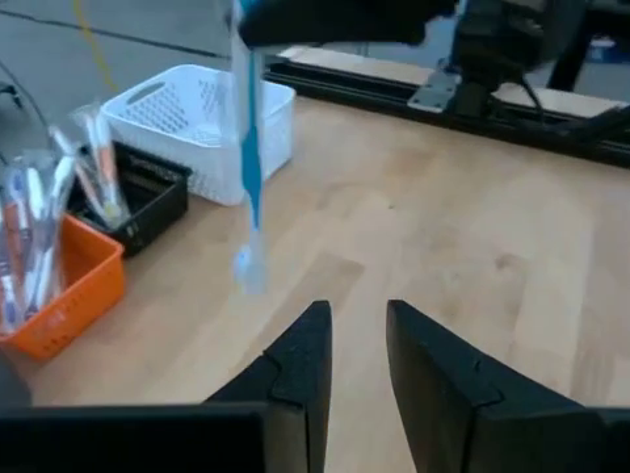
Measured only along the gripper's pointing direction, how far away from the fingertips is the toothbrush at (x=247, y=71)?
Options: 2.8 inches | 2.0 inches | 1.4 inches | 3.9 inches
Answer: 3.9 inches
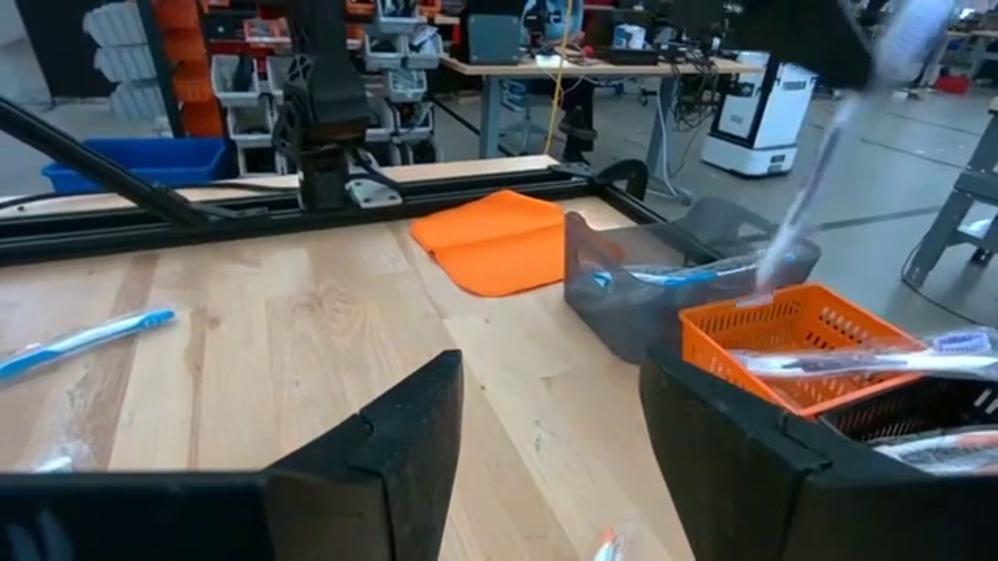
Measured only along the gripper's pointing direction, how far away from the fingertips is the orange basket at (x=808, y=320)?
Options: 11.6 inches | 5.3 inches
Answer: 11.6 inches
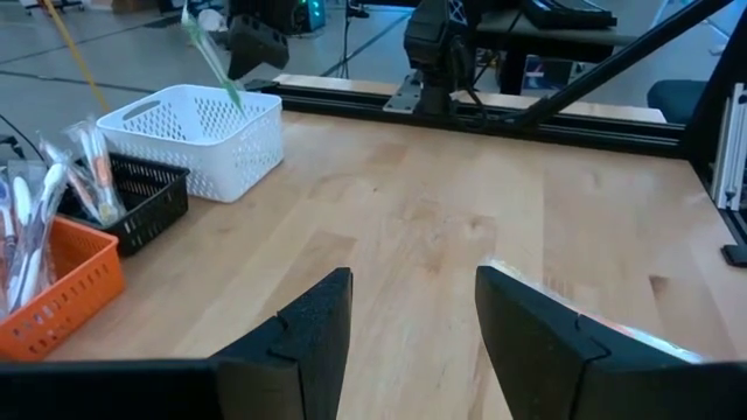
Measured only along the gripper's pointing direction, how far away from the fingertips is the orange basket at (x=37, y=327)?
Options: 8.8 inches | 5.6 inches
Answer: 5.6 inches
